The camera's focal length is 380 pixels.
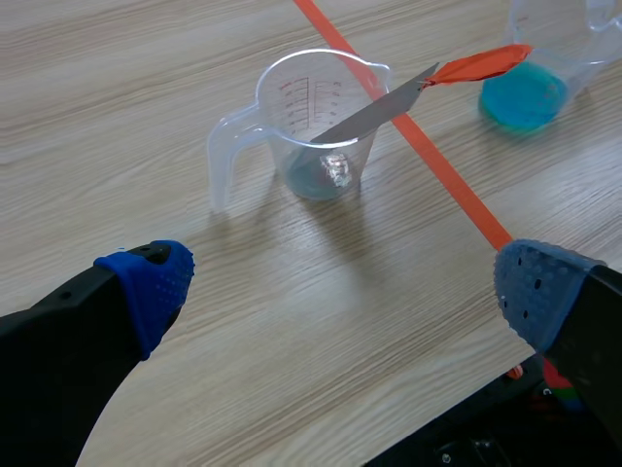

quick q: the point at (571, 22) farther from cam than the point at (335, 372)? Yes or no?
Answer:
Yes
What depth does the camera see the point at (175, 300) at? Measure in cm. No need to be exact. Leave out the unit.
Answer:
10
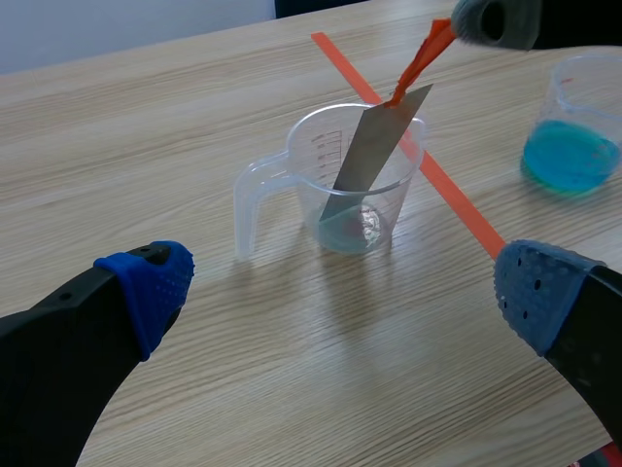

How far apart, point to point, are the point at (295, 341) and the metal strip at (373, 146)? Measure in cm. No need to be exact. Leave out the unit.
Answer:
14
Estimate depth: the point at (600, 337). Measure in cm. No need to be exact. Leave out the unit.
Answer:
8
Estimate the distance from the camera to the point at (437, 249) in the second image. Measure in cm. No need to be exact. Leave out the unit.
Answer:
31
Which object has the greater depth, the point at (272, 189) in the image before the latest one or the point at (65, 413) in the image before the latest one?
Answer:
point at (272, 189) in the image before the latest one
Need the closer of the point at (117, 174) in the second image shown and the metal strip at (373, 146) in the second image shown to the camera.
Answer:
metal strip at (373, 146) in the second image shown
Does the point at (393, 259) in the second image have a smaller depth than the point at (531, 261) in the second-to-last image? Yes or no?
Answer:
No
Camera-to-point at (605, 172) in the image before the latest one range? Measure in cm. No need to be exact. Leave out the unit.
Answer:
35
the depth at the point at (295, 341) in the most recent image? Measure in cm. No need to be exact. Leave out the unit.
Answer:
27
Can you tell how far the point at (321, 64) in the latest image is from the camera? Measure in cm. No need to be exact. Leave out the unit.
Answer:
46
